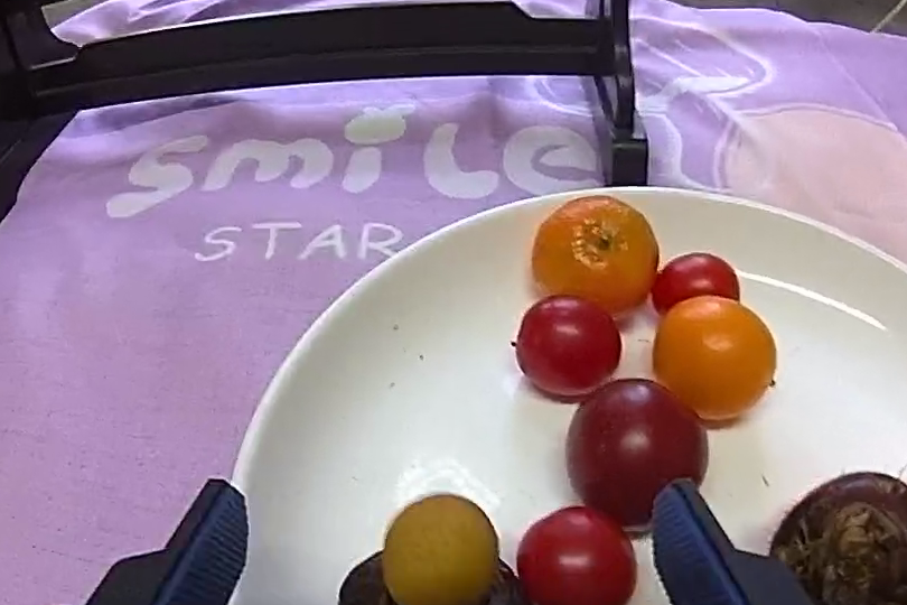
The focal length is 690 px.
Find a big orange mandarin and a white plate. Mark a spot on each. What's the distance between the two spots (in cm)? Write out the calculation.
Big orange mandarin: at (598, 244), depth ≈ 22.0 cm
White plate: at (404, 396), depth ≈ 21.7 cm
Offset across the image ≈ 7.9 cm
Depth offset = 22.0 - 21.7 = 0.3 cm
Total distance = √(offset across the image² + depth offset²) = √(7.9² + 0.3²) = 7.9 cm
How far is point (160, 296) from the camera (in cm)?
25.8
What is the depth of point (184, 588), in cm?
8.4
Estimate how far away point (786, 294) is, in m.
0.23
